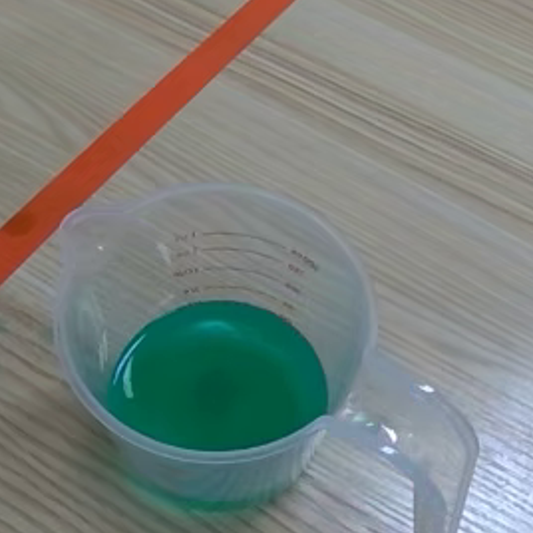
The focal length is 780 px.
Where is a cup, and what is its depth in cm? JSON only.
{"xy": [158, 253], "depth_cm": 26.1}
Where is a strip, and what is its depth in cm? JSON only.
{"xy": [32, 223], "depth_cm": 34.1}
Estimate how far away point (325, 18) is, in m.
0.429
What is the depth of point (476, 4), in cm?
44.9
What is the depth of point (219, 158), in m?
0.371
